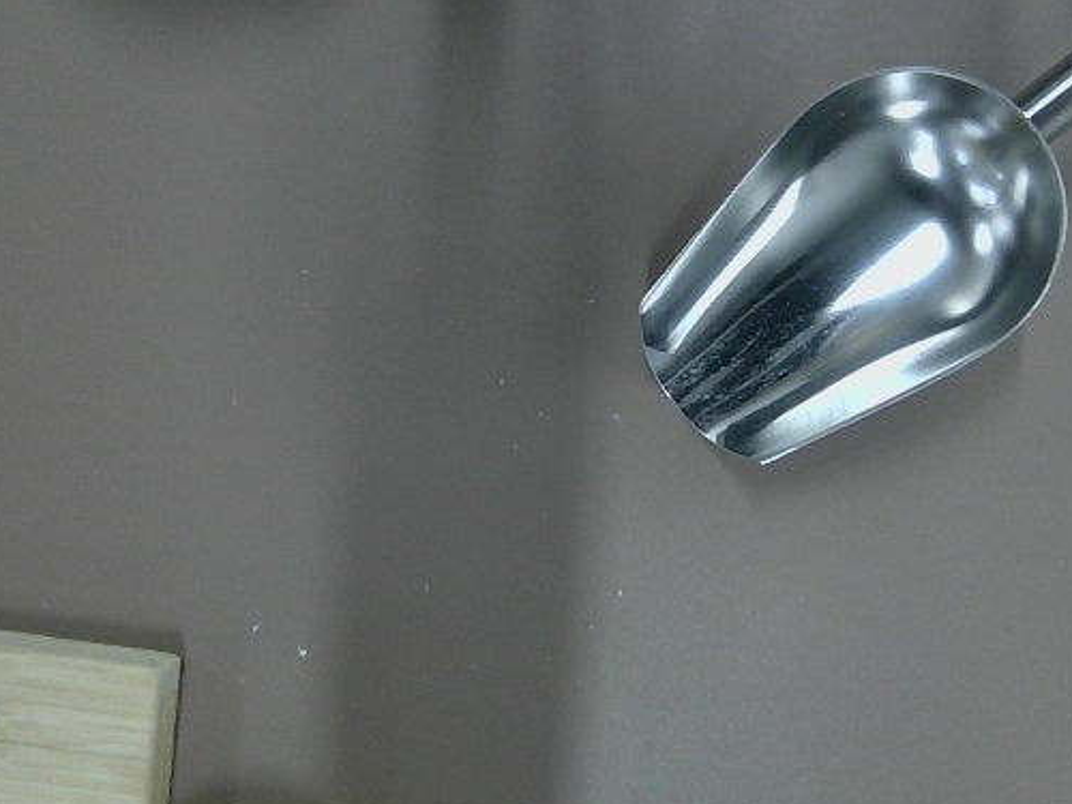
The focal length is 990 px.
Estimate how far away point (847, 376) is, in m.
0.332
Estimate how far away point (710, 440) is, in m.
0.349
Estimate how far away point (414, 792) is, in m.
0.361
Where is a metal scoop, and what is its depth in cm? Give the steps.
Pixel: (890, 241)
Edge pixels: (891, 72), (1062, 243)
Size in the image = sqrt((1062 - 891)**2 + (243 - 72)**2) = 242 px
Real size ~ 7.7 cm
Distance = focal length * real size / size in the image = 990 * 7.7 / 242 = 31.5 cm
